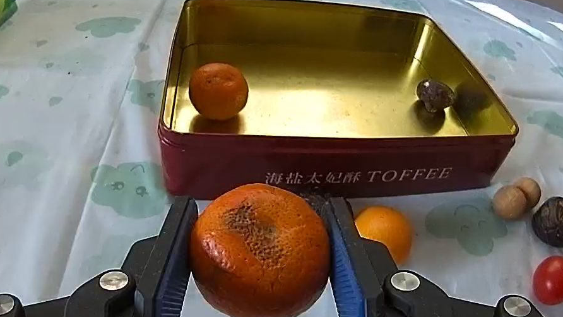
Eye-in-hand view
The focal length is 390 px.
Is the small orange at (218, 90) too big across to fit between gripper fingers set to 3 cm?
Yes
Where the toffee tin at (332, 171) is the reference, is the dark wrinkled fruit at (436, 95) right or left of it in the photo?
Right
I'm trying to figure out the layout here. Is the toffee tin at (332, 171) on the left or the right of the cherry tomato at (554, 280) in the photo?
Left
The blemished tangerine stays put; if you carried the dark wrinkled fruit at (436, 95) there, would you move it right or left across the image?
Left
